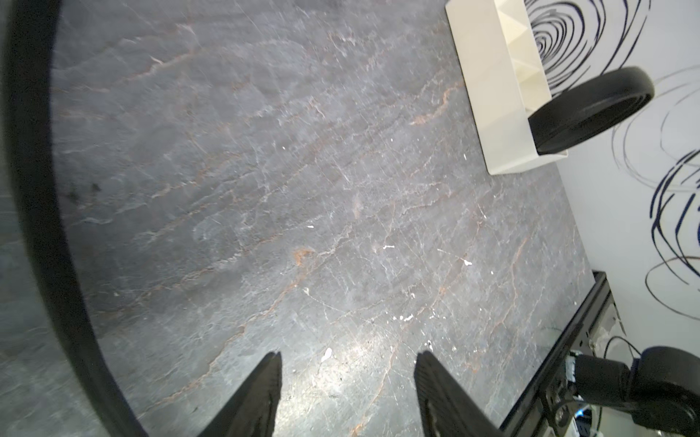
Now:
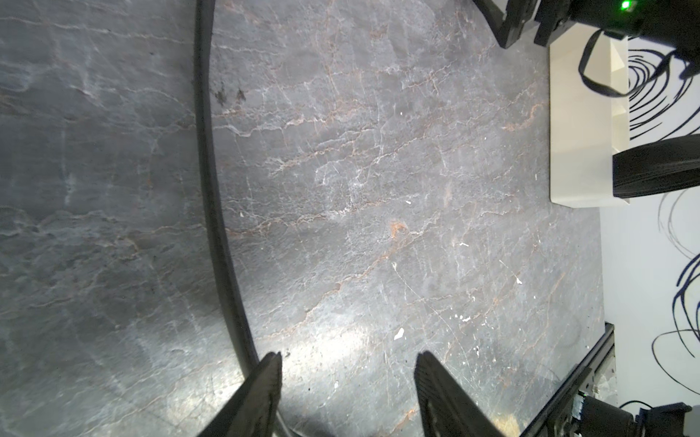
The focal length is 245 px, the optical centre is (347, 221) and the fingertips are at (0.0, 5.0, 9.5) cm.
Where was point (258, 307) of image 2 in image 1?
[151, 374]
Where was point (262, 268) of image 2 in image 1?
[149, 337]
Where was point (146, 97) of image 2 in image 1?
out of view
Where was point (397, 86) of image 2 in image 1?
[274, 125]
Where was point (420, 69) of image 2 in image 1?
[298, 100]
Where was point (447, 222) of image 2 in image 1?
[363, 231]
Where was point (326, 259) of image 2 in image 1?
[222, 307]
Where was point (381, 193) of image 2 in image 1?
[275, 228]
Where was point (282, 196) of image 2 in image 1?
[159, 264]
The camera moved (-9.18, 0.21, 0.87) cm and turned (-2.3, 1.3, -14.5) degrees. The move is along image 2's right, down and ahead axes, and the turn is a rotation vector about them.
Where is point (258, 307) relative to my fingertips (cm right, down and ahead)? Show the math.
Same point in image 1: (151, 374)
Lens distortion: small
Corrected for the turn = (151, 374) rotated by (2.3, -1.3, 14.5) degrees = (115, 310)
Shift in x = 115 - 258 = -143 px
Pixels from centre = 115 - 347 = -232 px
Depth = (focal length × move right - pixels from centre × move ahead) / shift = (245 × (-9.18) - (-232) × 0.87) / (-143) = (-2249.1 - (-201.84)) / (-143) = -2047.26 / (-143) = 14.3 cm
Right of the camera ≈ -5.2 cm
Down from the camera ≈ 4.7 cm
From the fingertips = (right, down, depth) - fingertips = (-5.2, 4.7, 14.3) - (0.0, 5.0, 9.5) = (-5.2, -0.3, 4.8) cm
Would closing now pinch that exact spot? no
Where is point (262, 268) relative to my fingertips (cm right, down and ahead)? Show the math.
Same point in image 1: (149, 337)
Lens distortion: small
Corrected for the turn = (149, 337) rotated by (2.3, -1.3, 14.5) degrees = (121, 274)
Shift in x = 121 - 262 = -141 px
Pixels from centre = 121 - 347 = -226 px
Depth = (focal length × move right - pixels from centre × move ahead) / shift = (245 × (-9.18) - (-226) × 0.87) / (-141) = (-2249.1 - (-196.62)) / (-141) = -2052.48 / (-141) = 14.6 cm
Right of the camera = (x - centre x) × depth / focal length = (262 - 347) × 14.6 / 245 = -5.1 cm
Down from the camera = (y - centre y) × depth / focal length = (268 - 221) × 14.6 / 245 = 2.8 cm
From the fingertips = (right, down, depth) - fingertips = (-5.1, 2.8, 14.6) - (0.0, 5.0, 9.5) = (-5.1, -2.2, 5.1) cm
Would closing now pinch that exact spot? no
